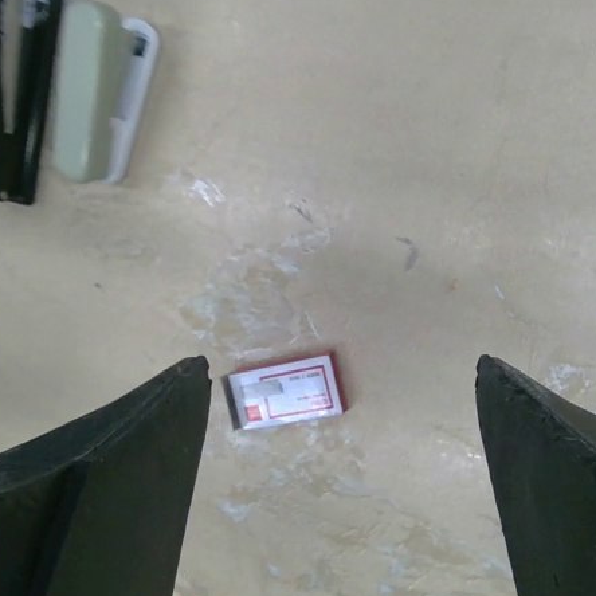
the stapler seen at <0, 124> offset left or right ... left: 221 millimetres
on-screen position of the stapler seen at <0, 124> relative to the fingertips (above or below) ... above
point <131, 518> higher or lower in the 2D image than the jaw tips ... lower
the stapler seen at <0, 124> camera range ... 375 millimetres
